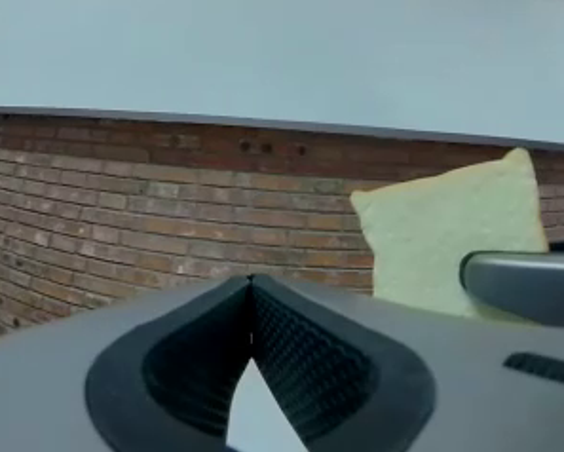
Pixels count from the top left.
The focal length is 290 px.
At what distance from the camera does the spot at pixel <318, 52> appear? -> 77.6 cm
Find the distance between the spot at pixel <261, 101> and the camera. -> 77.2 cm
Give the depth of the spot at pixel <50, 261> relative to the camera. -> 86.3 cm
